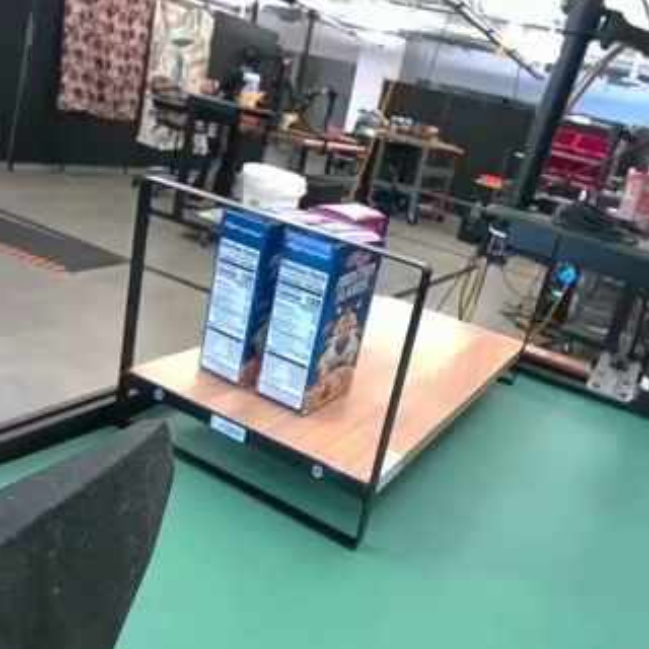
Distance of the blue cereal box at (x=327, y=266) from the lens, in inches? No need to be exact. Estimated at 16 inches.
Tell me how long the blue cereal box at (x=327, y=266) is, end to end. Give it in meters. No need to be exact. 0.12 meters end to end.
